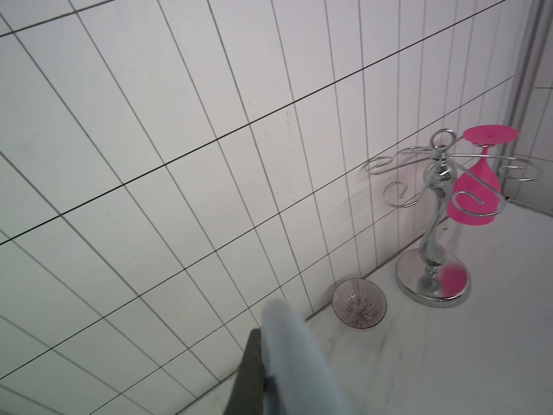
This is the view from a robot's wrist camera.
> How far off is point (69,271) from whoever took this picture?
Maybe 30.6 centimeters.
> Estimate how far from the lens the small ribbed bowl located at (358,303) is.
54.1 centimeters.
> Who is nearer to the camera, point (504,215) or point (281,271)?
Should be point (281,271).
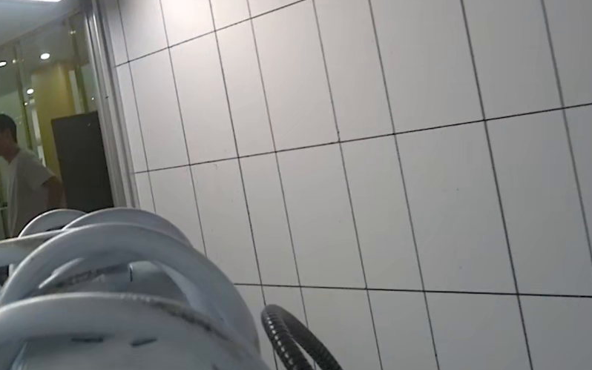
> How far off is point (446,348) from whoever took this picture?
Maybe 66.0 centimeters.
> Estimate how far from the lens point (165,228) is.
15.5 centimeters.
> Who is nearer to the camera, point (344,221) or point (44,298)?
Should be point (44,298).
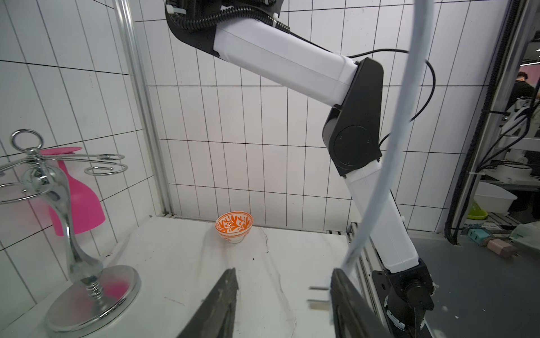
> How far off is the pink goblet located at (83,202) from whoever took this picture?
Maybe 39.4 centimeters.
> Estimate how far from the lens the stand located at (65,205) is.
33.4 centimeters.
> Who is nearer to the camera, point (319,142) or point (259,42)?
Should be point (259,42).
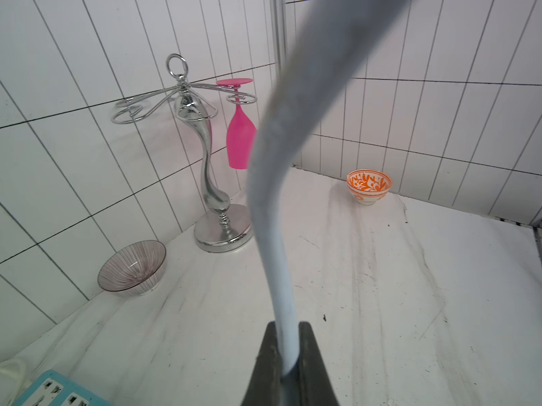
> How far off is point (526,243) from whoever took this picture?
Maybe 42.9 centimeters.
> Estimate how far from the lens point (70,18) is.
35.3 centimeters.
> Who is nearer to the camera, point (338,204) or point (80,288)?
Should be point (80,288).
